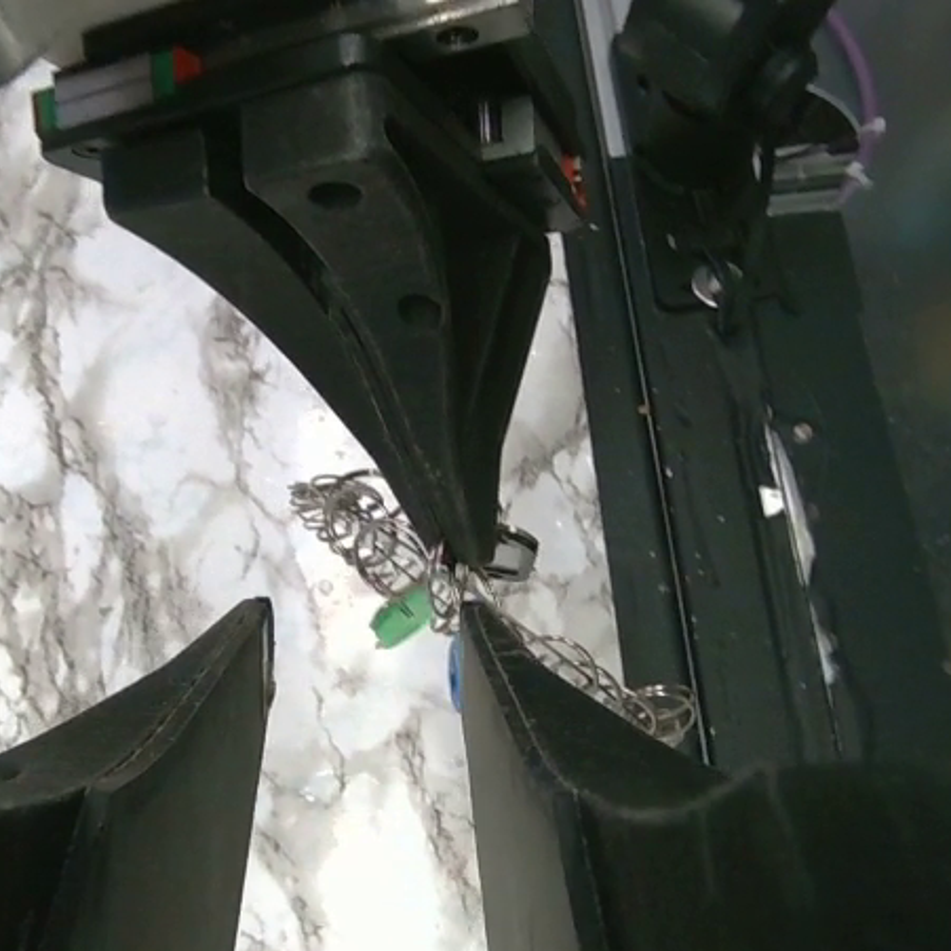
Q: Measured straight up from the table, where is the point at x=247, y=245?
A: approximately 31.9cm
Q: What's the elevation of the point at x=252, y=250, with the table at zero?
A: approximately 31.8cm
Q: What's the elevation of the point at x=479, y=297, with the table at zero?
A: approximately 27.4cm
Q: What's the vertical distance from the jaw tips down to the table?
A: approximately 28.9cm
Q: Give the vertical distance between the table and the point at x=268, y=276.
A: approximately 31.0cm
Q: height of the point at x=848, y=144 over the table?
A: approximately 0.0cm
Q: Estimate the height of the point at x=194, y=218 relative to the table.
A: approximately 32.7cm
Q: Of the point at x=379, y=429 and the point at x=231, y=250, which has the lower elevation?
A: the point at x=379, y=429
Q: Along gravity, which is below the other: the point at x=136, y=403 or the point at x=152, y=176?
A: the point at x=136, y=403
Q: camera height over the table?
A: approximately 43.6cm
